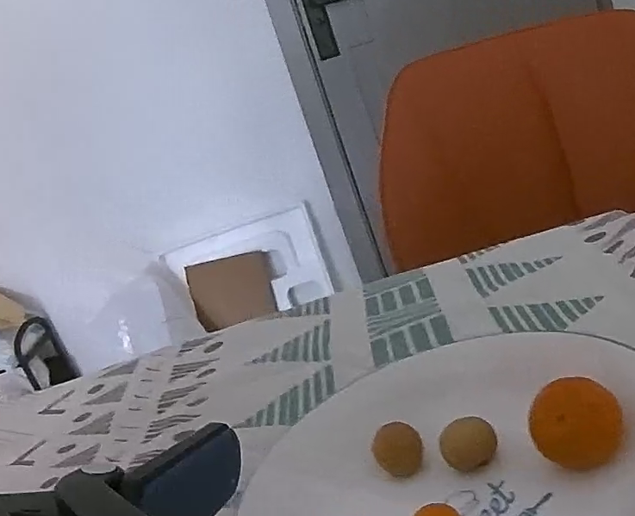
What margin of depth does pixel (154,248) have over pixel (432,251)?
About 113.8 centimeters.
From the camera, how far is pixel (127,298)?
About 172.3 centimeters.
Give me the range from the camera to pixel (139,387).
About 53.9 centimeters.
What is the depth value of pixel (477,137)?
About 74.0 centimeters.
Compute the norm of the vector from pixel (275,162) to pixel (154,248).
About 44.1 centimeters.
